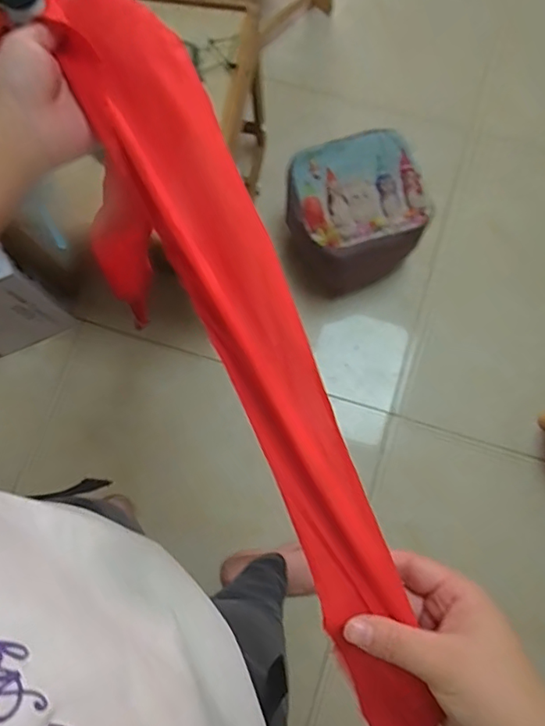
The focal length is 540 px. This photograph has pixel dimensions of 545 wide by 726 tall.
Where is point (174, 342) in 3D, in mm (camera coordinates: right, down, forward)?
(-239, -51, 1307)

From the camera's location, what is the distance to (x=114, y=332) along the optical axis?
1316 mm

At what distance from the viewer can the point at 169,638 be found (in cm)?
27.3

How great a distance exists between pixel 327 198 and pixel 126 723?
104.3cm

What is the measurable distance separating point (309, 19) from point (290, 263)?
0.715 m

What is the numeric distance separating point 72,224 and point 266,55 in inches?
33.09

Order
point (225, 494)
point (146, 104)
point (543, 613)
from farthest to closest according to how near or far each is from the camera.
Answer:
point (543, 613) → point (225, 494) → point (146, 104)

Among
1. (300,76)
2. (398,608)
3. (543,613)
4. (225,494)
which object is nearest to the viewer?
(398,608)

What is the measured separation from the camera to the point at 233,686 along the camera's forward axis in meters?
0.328

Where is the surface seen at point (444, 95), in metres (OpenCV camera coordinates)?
(0.478, -0.742, 1.486)

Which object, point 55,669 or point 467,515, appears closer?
point 55,669

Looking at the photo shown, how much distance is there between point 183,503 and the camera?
1.194 meters

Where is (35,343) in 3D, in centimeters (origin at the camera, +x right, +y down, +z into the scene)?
(-58.2, -4.9, 131.4)

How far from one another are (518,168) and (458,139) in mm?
187

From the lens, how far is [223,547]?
117.7 centimetres

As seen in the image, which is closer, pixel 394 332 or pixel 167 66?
pixel 167 66

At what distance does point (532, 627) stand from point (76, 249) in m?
1.402

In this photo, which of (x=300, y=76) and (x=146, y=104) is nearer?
(x=146, y=104)

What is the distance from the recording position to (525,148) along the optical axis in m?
1.493

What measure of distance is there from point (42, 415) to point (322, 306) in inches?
27.86

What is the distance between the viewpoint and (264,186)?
4.901 ft

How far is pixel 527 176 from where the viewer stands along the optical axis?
58.26 inches

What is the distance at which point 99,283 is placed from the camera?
1229 millimetres
